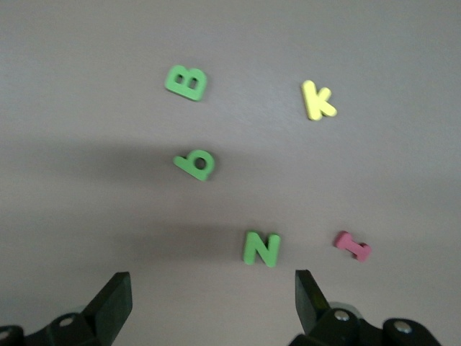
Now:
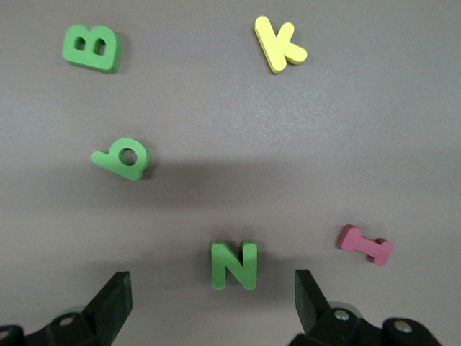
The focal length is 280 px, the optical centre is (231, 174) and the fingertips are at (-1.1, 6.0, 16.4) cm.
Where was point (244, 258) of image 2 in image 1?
[269, 245]
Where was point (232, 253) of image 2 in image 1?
[261, 240]
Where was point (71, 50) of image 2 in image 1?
[171, 82]
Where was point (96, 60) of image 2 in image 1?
[188, 92]
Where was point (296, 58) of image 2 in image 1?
[328, 113]
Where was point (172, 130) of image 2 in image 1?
[233, 148]
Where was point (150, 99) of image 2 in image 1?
[221, 124]
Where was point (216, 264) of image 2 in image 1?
[249, 246]
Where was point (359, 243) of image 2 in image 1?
[348, 244]
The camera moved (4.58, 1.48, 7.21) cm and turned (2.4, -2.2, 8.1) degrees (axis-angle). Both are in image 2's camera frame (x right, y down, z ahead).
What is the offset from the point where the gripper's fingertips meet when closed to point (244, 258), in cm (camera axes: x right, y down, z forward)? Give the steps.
Same point in image 1: (269, 245)
Lens distortion: small
Without the rotation = (269, 245) rotated by (-2.4, 2.2, -8.1) degrees = (291, 251)
Parallax in x = 291 - 244 = 47 px
Pixels from centre = 291 - 231 = 60 px
Depth = (focal length * move right - pixels from centre * move ahead) / parallax = (280 * 4.58 - 60 * 7.21) / 47 = (1282.4 - 432.6) / 47 = 849.8 / 47 = 18.1 cm
Right of the camera = (x - centre x) * depth / focal length = (244 - 231) * 18.1 / 280 = 0.8 cm
Down from the camera = (y - centre y) * depth / focal length = (258 - 174) * 18.1 / 280 = 5.4 cm
From the fingertips = (right, down, depth) - fingertips = (0.8, 5.4, 18.1) - (-1.1, 6.0, 16.4) = (1.9, -0.6, 1.7) cm
Would the fingertips close on that exact spot? no
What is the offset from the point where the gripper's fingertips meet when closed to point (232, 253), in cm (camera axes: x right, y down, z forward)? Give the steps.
Same point in image 1: (261, 240)
Lens distortion: small
Without the rotation = (261, 240) rotated by (-2.4, 2.2, -8.1) degrees = (282, 247)
Parallax in x = 282 - 232 = 50 px
Pixels from centre = 282 - 231 = 51 px
Depth = (focal length * move right - pixels from centre * move ahead) / parallax = (280 * 4.58 - 51 * 7.21) / 50 = (1282.4 - 367.71) / 50 = 914.69 / 50 = 18.3 cm
Right of the camera = (x - centre x) * depth / focal length = (232 - 231) * 18.3 / 280 = 0.1 cm
Down from the camera = (y - centre y) * depth / focal length = (253 - 174) * 18.3 / 280 = 5.2 cm
From the fingertips = (right, down, depth) - fingertips = (0.1, 5.2, 18.3) - (-1.1, 6.0, 16.4) = (1.2, -0.8, 1.9) cm
Would the fingertips close on that exact spot? no
